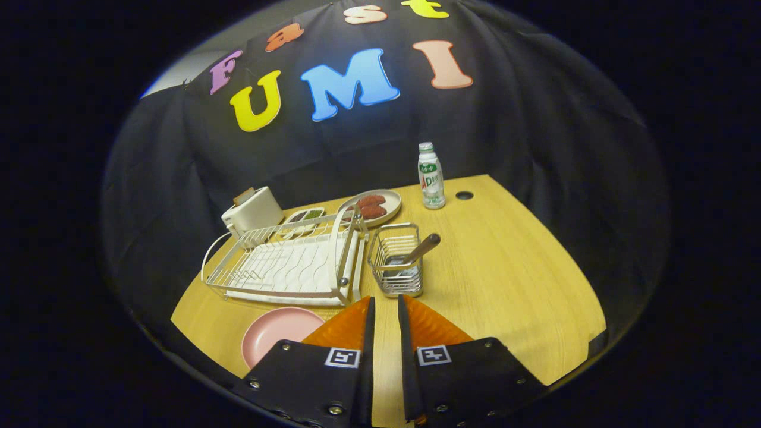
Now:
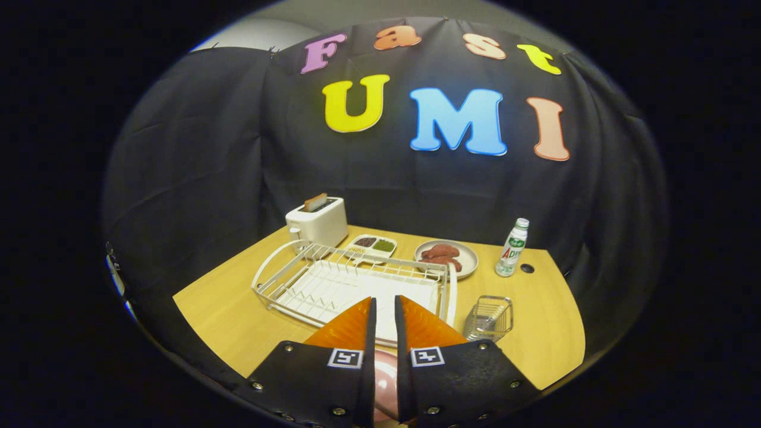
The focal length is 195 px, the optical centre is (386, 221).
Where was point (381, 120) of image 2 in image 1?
[282, 108]
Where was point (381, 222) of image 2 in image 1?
[313, 197]
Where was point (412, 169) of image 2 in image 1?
[321, 139]
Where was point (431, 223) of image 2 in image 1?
[356, 184]
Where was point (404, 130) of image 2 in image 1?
[304, 109]
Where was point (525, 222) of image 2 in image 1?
[427, 144]
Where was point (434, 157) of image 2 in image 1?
[336, 121]
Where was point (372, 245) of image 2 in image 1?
[302, 217]
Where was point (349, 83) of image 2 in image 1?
[249, 88]
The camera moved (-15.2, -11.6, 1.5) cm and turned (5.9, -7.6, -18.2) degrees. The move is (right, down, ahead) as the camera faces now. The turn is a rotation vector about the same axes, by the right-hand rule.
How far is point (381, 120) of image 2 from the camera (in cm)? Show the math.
Match in image 1: (282, 108)
Lens distortion: too large to triangulate
Estimated depth ≈ 66.6 cm
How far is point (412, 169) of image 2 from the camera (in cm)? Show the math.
Match in image 1: (321, 139)
Lens distortion: too large to triangulate
Estimated depth ≈ 71.3 cm
